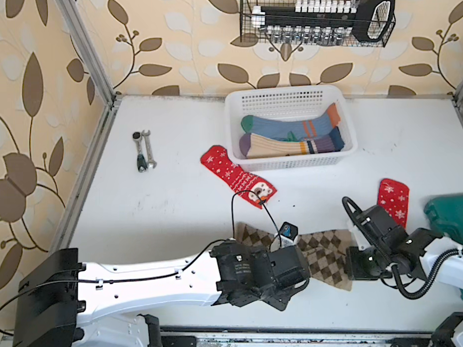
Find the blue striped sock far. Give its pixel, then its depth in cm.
(330, 118), 110.1 cm
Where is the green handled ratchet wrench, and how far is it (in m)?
(142, 165), 1.046 m
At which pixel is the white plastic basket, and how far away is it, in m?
(267, 128), 1.125 m
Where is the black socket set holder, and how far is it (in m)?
(372, 15), 0.852 m
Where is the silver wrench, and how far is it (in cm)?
(145, 134), 113.1 cm
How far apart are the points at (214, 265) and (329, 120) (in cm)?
68.1
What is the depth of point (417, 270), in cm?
62.0
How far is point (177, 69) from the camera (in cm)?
118.4
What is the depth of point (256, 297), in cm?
54.1
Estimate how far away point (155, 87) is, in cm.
124.1
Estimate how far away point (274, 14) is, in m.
0.852
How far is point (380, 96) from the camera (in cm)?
126.6
